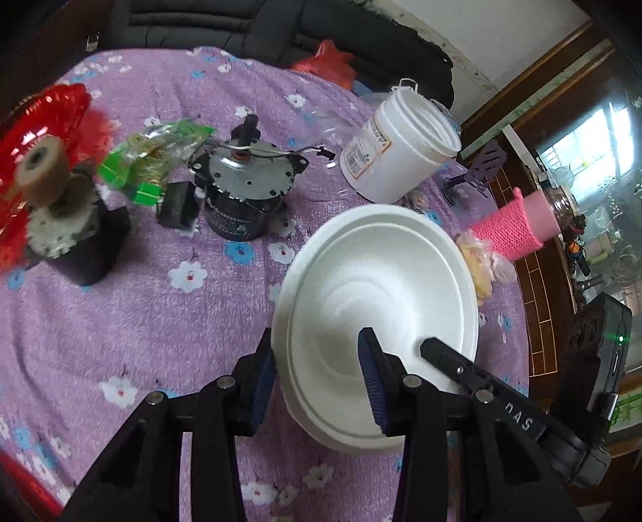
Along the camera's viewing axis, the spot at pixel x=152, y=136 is 14.0 centimetres out.
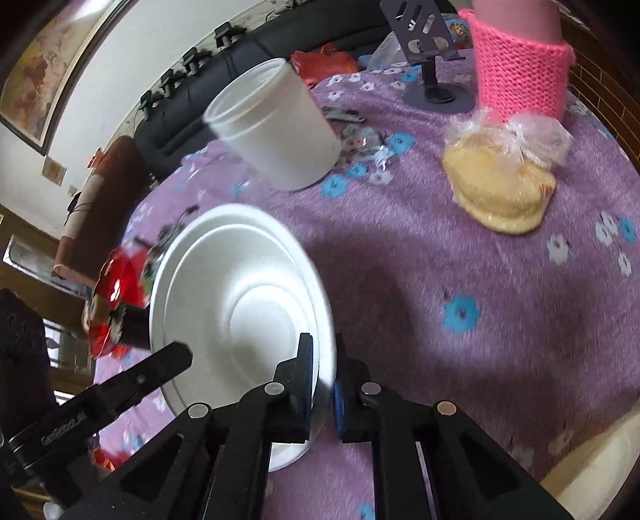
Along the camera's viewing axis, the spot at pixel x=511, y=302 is 11.2 centimetres out.
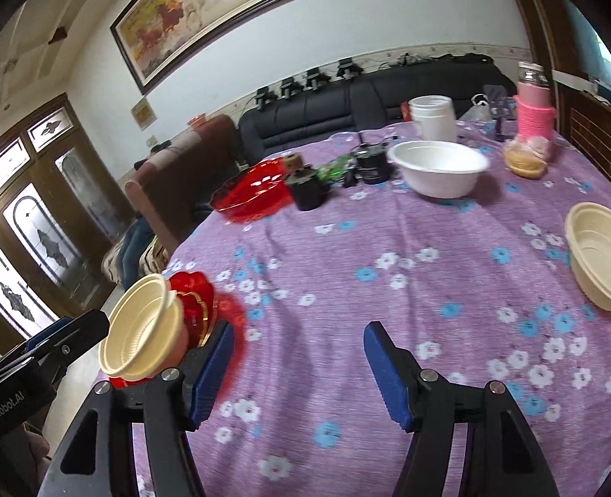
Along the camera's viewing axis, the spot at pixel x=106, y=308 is 211.9 centimetres out.
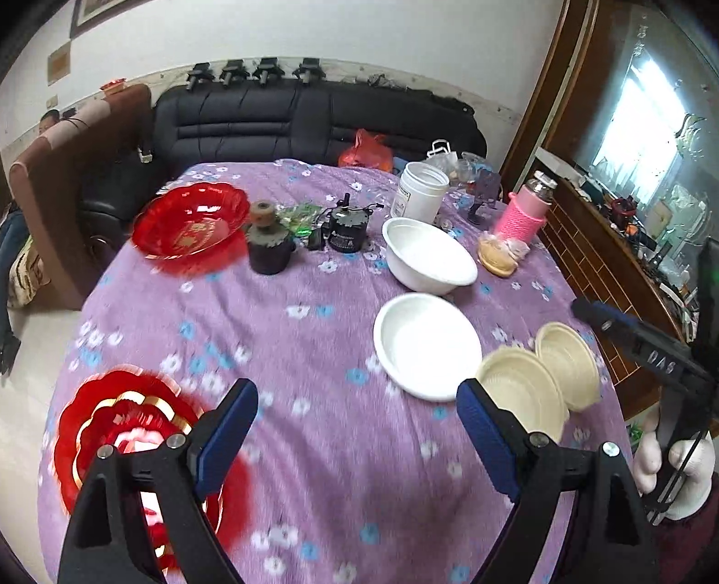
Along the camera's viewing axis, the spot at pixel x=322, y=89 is 112.6 centimetres out.
